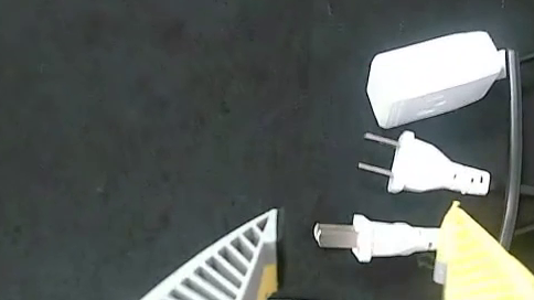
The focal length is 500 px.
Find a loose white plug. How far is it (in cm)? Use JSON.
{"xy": [375, 239], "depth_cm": 18.4}
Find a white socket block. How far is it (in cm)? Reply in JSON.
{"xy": [436, 78], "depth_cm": 19.3}
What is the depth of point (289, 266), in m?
0.195
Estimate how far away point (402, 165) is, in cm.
19.7
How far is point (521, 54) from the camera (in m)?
0.225
